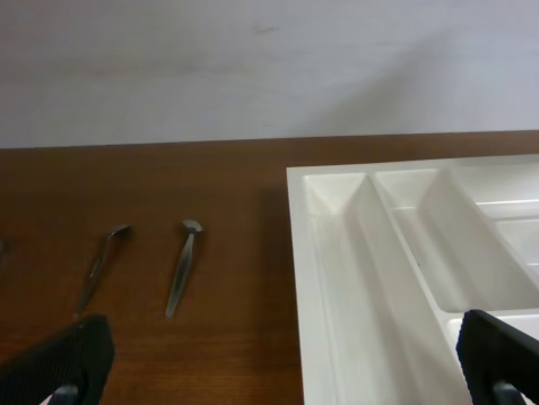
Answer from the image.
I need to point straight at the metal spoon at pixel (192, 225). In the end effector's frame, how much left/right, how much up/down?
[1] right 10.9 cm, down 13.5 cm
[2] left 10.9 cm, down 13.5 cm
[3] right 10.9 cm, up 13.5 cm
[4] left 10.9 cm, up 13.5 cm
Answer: [2] left 10.9 cm, down 13.5 cm
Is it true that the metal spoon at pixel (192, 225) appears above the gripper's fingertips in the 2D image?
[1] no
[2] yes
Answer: [2] yes
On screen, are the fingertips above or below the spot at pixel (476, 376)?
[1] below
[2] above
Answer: [2] above
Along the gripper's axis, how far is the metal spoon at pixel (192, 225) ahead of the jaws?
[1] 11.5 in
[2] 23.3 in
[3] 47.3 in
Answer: [1] 11.5 in
